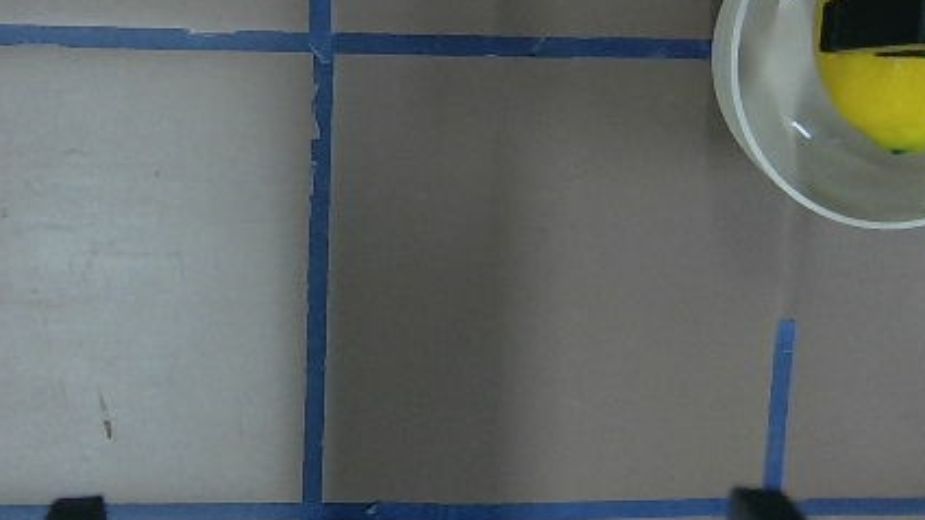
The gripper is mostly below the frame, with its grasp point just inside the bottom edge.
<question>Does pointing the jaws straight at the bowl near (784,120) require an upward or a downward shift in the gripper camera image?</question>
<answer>up</answer>
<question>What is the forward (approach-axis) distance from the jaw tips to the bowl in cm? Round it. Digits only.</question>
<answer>34</answer>
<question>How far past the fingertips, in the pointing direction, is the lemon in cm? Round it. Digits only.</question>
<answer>30</answer>
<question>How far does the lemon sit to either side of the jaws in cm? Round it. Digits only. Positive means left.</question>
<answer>-24</answer>
